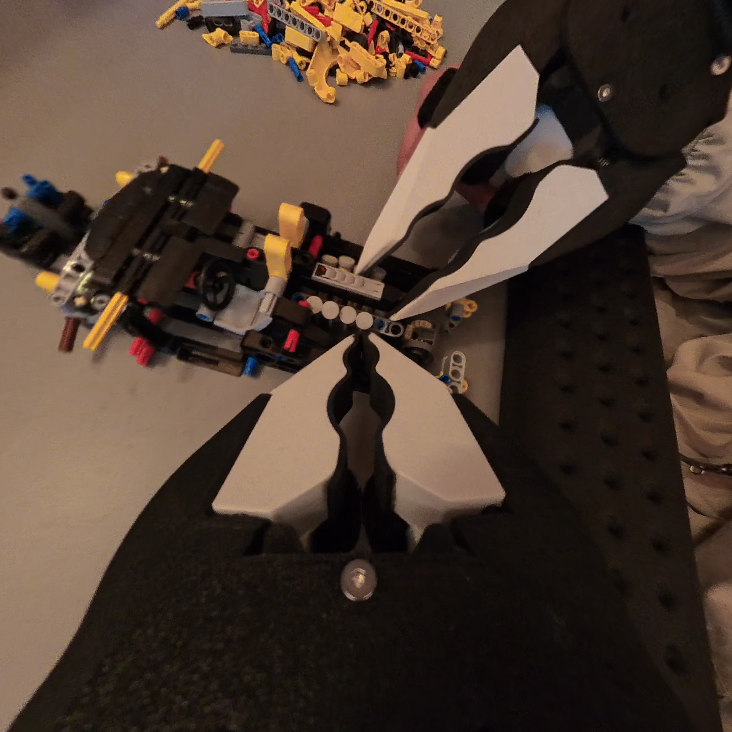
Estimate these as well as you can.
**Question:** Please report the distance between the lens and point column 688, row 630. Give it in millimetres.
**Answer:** Depth: 131 millimetres.

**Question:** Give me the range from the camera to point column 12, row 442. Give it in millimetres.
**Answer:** The camera is 129 millimetres from point column 12, row 442.

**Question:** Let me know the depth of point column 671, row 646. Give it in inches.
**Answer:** About 5.0 inches from the camera.

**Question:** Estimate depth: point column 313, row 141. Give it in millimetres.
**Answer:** About 234 millimetres from the camera.

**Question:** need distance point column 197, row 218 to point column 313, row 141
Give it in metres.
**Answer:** approx 0.151 metres

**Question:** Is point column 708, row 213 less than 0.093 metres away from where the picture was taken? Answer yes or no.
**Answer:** No

